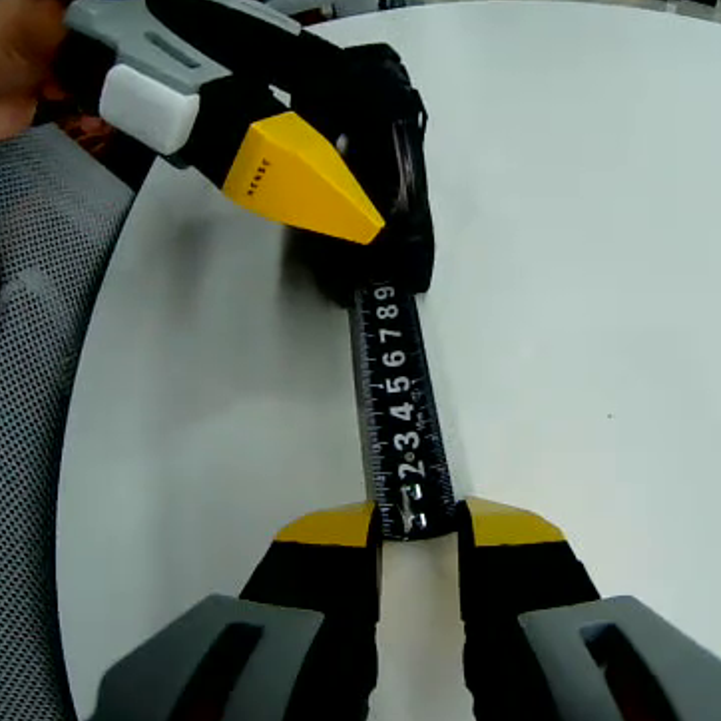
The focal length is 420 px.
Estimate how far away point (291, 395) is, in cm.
15.2
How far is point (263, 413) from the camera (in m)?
0.149
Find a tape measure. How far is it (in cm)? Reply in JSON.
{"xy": [407, 471], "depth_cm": 12.0}
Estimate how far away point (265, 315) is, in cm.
17.5
